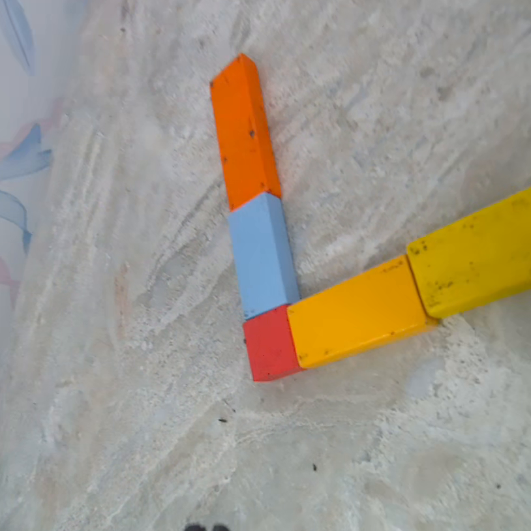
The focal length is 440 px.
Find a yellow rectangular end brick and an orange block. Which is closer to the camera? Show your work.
Yellow rectangular end brick: pixel (367, 312), depth ≈ 18.8 cm
Orange block: pixel (250, 171), depth ≈ 24.6 cm
Compare the depths: 18.8 < 24.6
Answer: yellow rectangular end brick
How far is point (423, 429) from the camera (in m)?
0.18
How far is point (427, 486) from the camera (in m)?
0.18
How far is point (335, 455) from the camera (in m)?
0.21
